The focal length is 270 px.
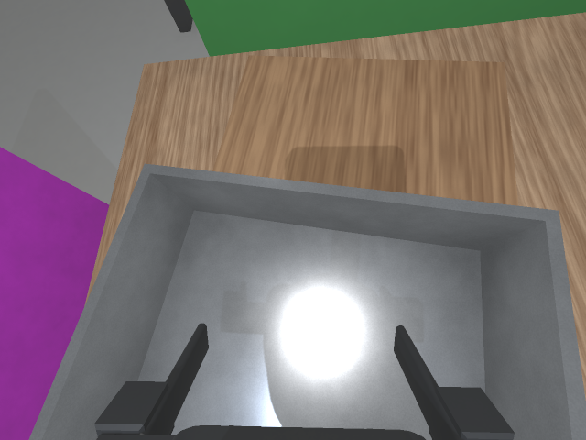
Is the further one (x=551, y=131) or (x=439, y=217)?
(x=551, y=131)

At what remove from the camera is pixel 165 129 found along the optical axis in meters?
0.262

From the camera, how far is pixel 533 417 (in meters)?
0.122

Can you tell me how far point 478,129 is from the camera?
0.223 m

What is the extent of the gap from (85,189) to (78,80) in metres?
0.693

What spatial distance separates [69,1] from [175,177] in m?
2.429

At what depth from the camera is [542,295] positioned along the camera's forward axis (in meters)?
0.127

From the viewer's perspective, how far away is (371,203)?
149mm

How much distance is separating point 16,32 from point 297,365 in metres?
2.546

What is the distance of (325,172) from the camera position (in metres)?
0.226

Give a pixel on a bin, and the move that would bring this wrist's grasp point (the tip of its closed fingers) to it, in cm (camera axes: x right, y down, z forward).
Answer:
[323, 307], offset (1.8, 0.6, 6.3)

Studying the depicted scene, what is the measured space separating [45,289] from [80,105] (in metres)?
1.251

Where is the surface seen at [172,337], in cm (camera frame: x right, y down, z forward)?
(-8.5, 8.3, 19.1)

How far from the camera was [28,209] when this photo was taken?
19.44 inches

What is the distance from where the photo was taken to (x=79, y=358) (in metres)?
0.137

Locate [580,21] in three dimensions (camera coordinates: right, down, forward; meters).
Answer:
(0.265, -0.182, 0.249)

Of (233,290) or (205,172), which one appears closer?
(205,172)

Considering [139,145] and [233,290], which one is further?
[139,145]
